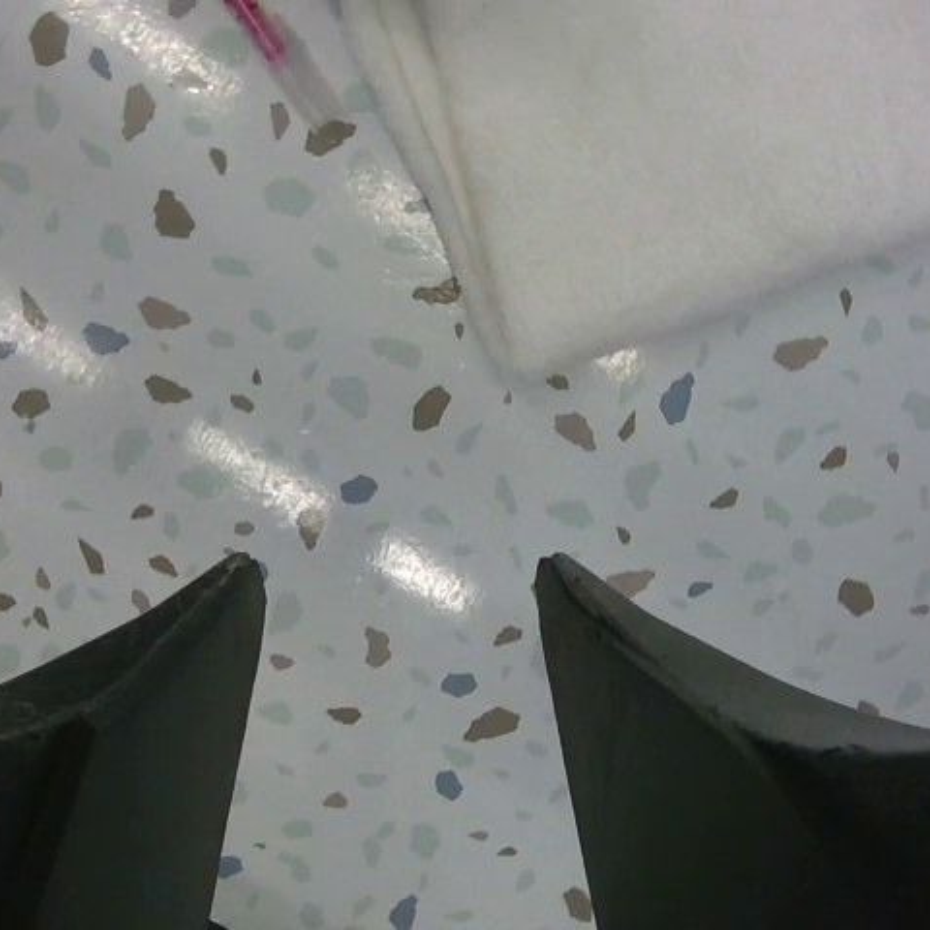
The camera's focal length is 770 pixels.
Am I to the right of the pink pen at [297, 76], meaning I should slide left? yes
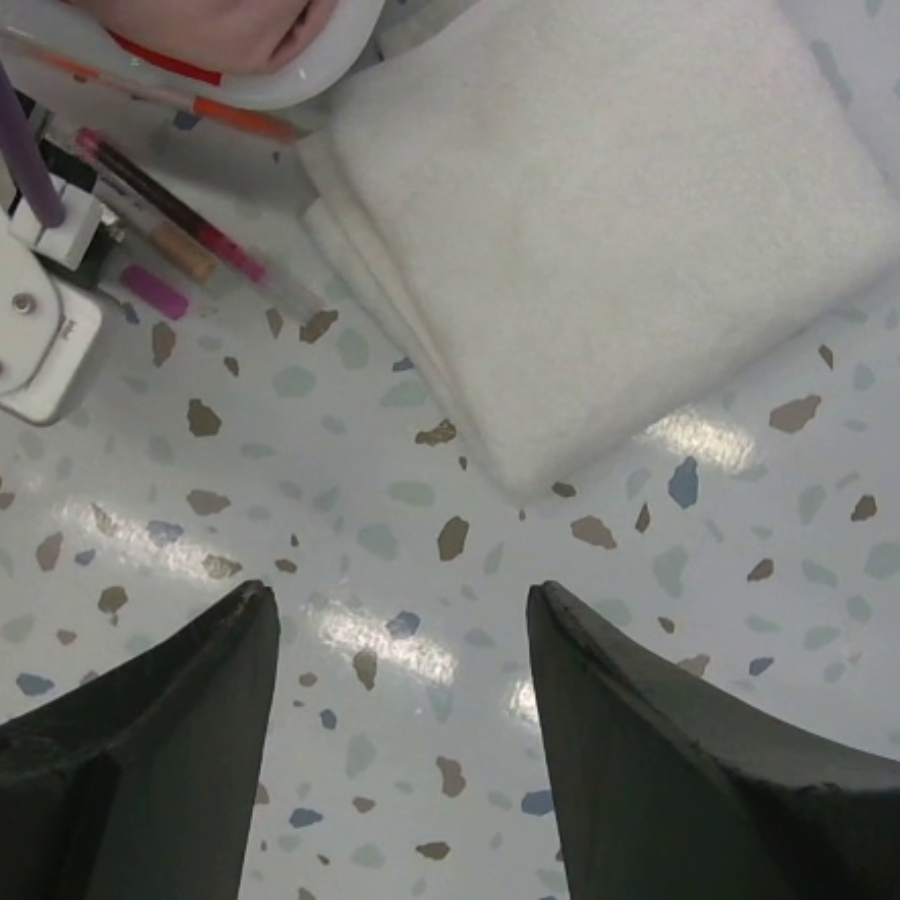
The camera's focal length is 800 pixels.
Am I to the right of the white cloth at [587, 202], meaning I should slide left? no
